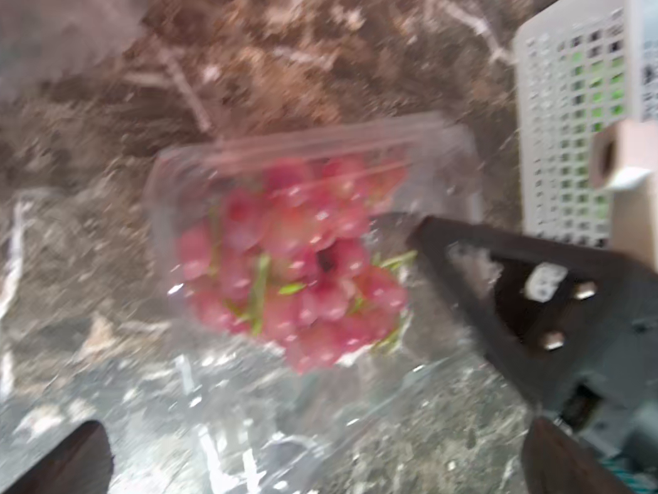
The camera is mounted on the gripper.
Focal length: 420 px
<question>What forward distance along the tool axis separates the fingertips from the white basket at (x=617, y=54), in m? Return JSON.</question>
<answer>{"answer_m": 0.249}</answer>
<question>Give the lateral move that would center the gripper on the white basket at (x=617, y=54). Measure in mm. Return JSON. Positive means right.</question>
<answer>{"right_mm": 218}</answer>
